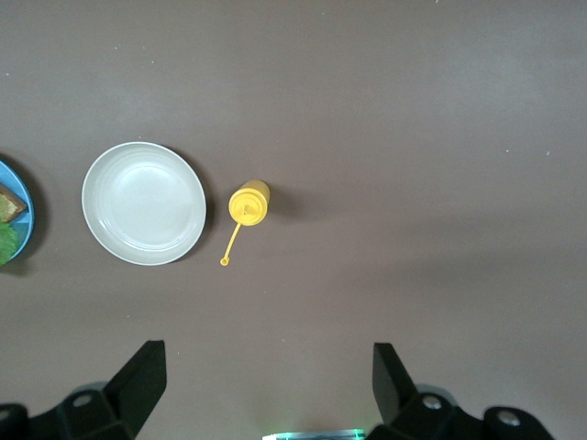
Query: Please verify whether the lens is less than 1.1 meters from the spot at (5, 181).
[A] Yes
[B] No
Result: [A]
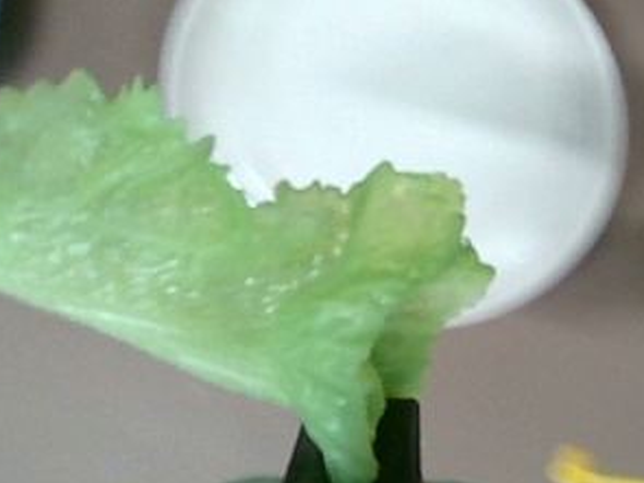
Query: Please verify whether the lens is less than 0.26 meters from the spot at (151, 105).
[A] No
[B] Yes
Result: [B]
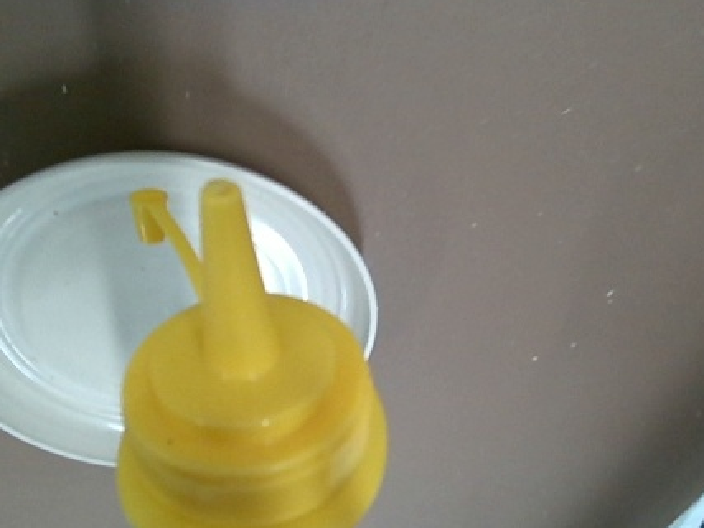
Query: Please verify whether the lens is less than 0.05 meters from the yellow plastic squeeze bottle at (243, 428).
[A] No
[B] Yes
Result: [A]
